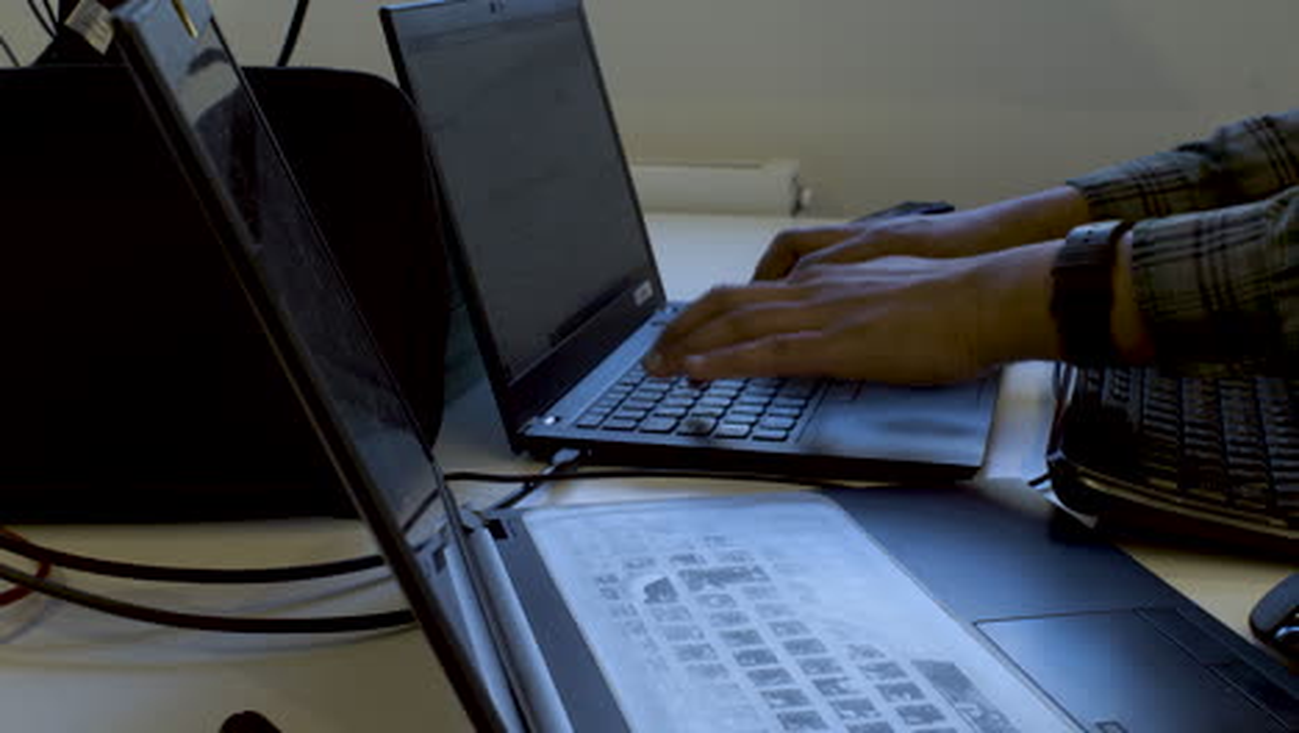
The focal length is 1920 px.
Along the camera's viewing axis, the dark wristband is 83.8 centimeters out.
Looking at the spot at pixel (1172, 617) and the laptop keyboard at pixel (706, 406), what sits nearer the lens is the spot at pixel (1172, 617).
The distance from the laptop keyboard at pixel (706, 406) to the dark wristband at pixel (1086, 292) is 18.9 centimeters.
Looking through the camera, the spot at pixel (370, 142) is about 81.3 centimeters away.
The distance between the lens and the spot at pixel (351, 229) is 81.7 centimeters.
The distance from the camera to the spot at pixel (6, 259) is 78.4 centimeters.
